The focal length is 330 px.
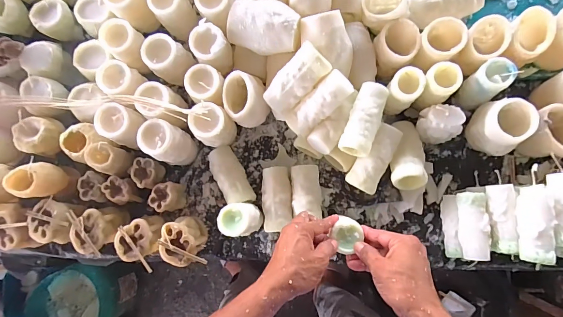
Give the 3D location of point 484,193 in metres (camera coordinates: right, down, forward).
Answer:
(0.319, 0.054, 0.510)

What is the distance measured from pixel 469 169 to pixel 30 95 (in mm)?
809

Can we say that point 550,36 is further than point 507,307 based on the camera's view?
No

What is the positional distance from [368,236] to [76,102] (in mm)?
543

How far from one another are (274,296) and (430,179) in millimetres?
348

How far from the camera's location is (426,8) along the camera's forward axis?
557mm

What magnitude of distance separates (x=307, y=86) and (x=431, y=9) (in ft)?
0.857

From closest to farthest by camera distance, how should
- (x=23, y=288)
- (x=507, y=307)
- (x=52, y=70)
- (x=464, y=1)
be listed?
(x=464, y=1), (x=52, y=70), (x=507, y=307), (x=23, y=288)

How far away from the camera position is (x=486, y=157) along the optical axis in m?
0.567

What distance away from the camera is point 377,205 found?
56.8 centimetres

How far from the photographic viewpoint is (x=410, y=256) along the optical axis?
402 mm

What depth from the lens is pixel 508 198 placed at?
1.599 ft

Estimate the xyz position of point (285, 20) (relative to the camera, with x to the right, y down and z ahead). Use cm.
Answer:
(0.6, -22.1, 52.1)

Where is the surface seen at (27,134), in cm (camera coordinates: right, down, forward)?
(-45.4, -4.2, 58.2)

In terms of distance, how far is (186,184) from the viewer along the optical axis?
2.034 feet

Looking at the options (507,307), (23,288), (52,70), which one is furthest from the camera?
(23,288)

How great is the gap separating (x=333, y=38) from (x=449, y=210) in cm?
33.9

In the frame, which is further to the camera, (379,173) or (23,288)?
(23,288)

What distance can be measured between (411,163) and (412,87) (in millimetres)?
119

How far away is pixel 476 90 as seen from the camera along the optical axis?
51.2cm

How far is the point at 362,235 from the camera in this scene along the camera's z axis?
1.565ft

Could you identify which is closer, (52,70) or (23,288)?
(52,70)

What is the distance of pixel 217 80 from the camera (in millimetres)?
537
